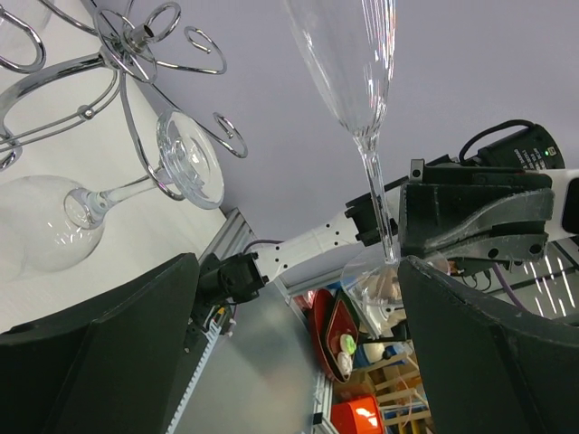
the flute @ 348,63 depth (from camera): 14.1cm
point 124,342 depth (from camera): 8.9cm
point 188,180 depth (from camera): 23.1cm
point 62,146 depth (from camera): 55.6cm
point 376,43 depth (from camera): 14.1cm
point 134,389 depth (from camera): 9.4cm
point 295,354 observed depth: 94.9cm
